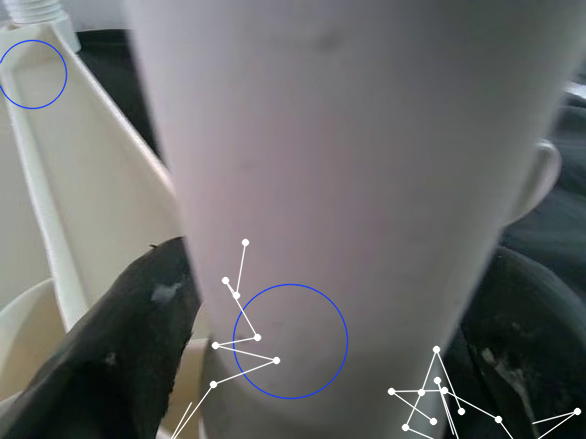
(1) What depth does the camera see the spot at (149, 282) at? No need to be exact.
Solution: 3 inches
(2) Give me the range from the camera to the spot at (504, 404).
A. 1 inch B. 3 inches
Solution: B. 3 inches
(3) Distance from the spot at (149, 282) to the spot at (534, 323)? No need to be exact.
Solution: 3 inches
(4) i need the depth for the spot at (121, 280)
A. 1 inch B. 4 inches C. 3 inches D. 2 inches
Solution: C. 3 inches
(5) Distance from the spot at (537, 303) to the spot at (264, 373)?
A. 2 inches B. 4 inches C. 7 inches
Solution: A. 2 inches
